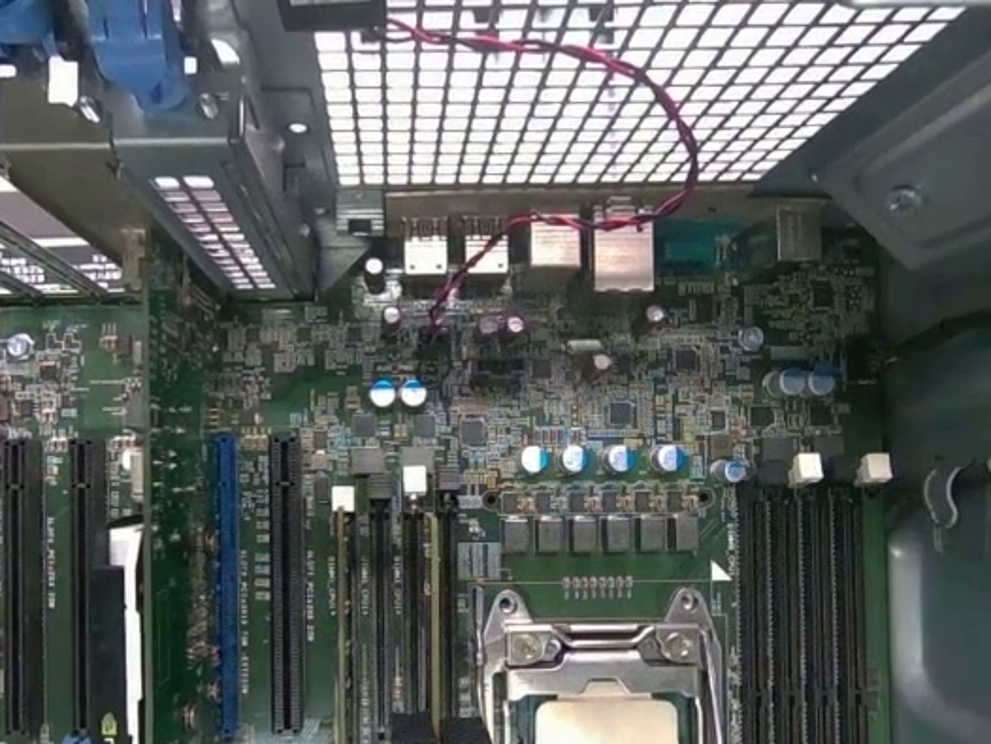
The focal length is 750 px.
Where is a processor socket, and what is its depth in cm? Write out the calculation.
Pixel: (600, 737)
Edges: (481, 709), (724, 709)
Size in pixels = 724 - 481 = 243 px
Physical size ~ 7.4 cm
Depth = focal length * physical size / size in pixels = 750 * 7.4 / 243 = 22.8 cm
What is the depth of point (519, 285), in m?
0.225
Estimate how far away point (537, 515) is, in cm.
23.0
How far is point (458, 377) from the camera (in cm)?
23.3
